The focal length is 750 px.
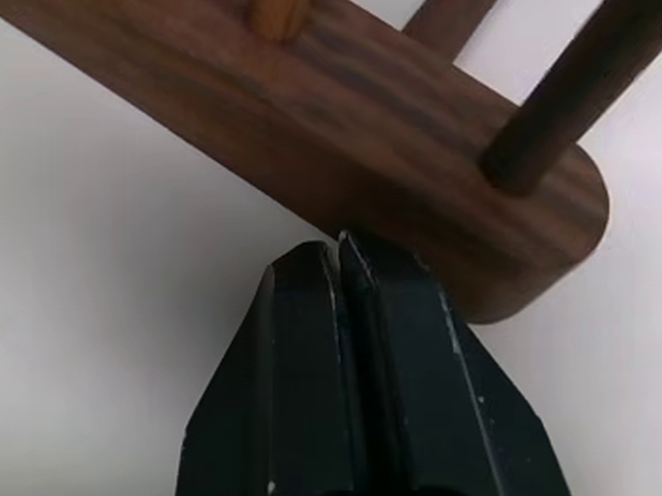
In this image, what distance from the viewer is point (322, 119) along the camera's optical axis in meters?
0.10

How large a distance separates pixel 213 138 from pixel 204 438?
0.05m

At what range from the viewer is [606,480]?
0.10 m

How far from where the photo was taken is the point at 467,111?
100 mm

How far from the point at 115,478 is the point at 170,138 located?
49 mm

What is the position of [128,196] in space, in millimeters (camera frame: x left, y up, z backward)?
(29, 7, -105)

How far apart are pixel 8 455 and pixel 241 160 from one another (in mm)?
50

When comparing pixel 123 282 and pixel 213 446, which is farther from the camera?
pixel 123 282

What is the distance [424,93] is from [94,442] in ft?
0.20

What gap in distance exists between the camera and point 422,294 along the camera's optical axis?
0.250 ft

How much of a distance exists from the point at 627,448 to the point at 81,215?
3.26 inches

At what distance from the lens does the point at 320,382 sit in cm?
6.5

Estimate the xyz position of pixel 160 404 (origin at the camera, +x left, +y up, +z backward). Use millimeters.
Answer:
(22, -20, -95)

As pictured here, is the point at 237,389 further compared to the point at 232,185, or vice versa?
the point at 232,185

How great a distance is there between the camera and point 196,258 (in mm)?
103

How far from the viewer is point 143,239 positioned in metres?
0.10

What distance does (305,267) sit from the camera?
0.09m

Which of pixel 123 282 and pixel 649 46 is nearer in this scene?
pixel 649 46

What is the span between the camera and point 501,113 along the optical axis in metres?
0.10

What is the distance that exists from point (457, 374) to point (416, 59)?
0.05m

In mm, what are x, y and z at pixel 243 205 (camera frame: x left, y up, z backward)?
(13, 6, -108)
